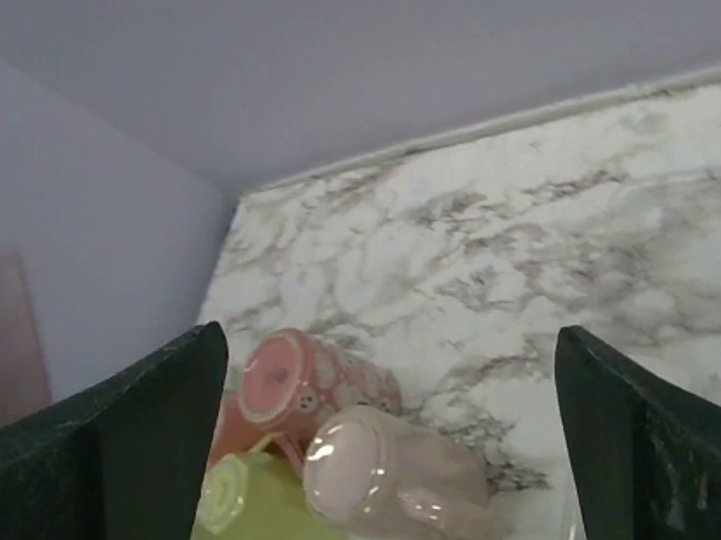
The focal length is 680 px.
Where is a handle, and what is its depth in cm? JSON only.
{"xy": [463, 520], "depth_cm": 45.9}
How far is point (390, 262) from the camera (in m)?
0.699
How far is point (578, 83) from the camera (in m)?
0.613
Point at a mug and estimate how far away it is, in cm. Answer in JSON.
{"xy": [385, 480], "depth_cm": 43.5}
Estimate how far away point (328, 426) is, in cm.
48.5
